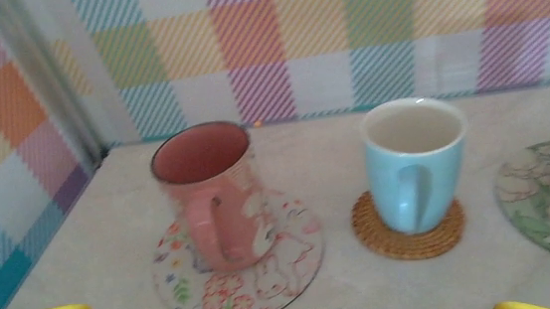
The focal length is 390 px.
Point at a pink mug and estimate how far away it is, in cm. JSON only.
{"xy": [205, 167], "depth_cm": 35.3}
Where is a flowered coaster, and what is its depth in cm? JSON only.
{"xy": [209, 298], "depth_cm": 35.5}
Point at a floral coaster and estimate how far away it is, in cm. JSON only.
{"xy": [531, 199], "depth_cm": 37.2}
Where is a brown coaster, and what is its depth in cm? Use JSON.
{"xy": [397, 245], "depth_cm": 35.7}
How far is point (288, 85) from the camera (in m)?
0.57
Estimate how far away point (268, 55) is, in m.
0.55
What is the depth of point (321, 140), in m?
0.52
